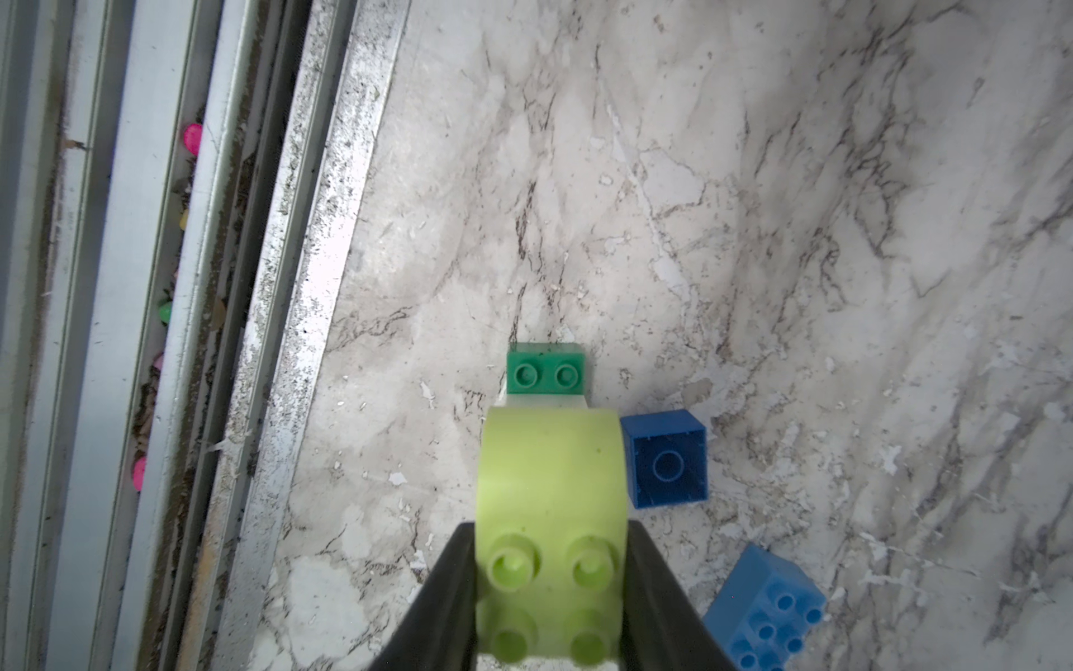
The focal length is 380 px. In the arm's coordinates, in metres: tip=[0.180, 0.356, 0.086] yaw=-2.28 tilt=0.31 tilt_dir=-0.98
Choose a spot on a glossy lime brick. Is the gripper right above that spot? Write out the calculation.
Glossy lime brick: at (551, 465)
Spot straight below the gripper: (541, 547)
Gap right in the image ≈ 0.001 m
Gap up in the image ≈ 0.026 m
Image right, in the arm's axes = (cos(yaw), sin(yaw)) = (cos(-2.28), sin(-2.28)) = (-0.651, -0.759)
Image up, in the arm's axes = (-sin(yaw), cos(yaw)) = (0.759, -0.651)
Move = gap right × image right + gap up × image up = 0.001 × (-0.651, -0.759) + 0.026 × (0.759, -0.651) = (0.019, -0.018) m
Goal = tip + move = (0.180, 0.356) + (0.019, -0.018) = (0.199, 0.338) m
Length of the move = √(0.019² + (-0.018)²) = 0.026 m
Lined up (within 0.02 m)? 0.026 ≥ 0.02, so no
